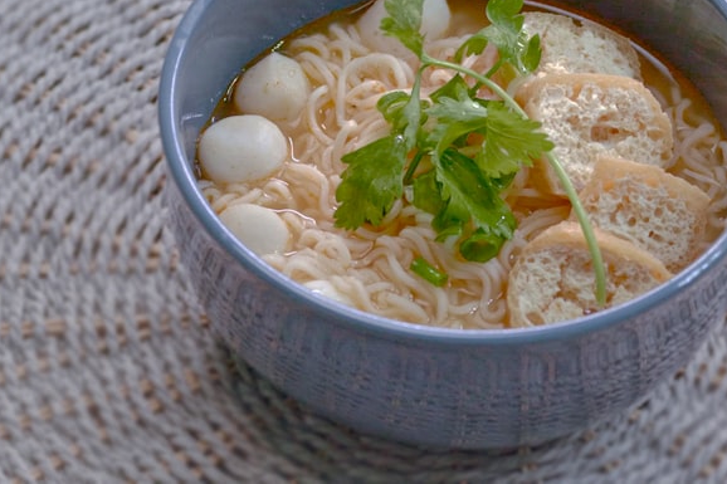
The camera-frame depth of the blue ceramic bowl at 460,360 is 0.485 m.
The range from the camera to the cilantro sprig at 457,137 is 0.531 m.
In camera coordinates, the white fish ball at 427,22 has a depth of 0.587 m.
